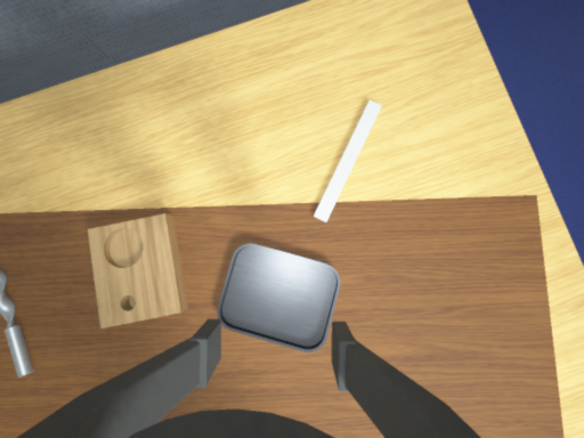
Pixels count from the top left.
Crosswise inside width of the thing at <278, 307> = 8 centimeters
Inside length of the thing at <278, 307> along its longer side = 10 centimeters
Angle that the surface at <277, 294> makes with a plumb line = 90°
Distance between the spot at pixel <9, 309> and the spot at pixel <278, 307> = 25 centimeters
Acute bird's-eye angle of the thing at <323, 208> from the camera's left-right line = 64°
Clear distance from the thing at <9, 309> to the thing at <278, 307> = 18 centimeters
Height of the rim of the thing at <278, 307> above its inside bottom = 1 centimeter
